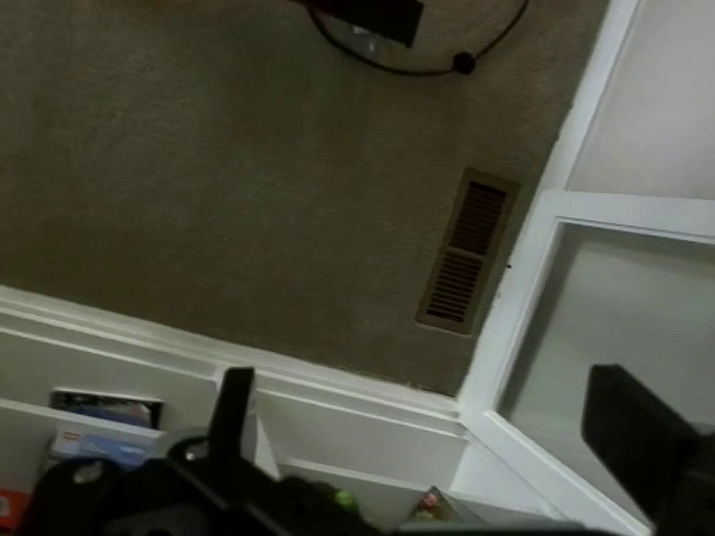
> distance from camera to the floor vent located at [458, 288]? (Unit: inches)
The camera is 50.6 in from the floor vent located at [458, 288].
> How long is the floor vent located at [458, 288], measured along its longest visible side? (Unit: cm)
About 32.7 cm, I think.
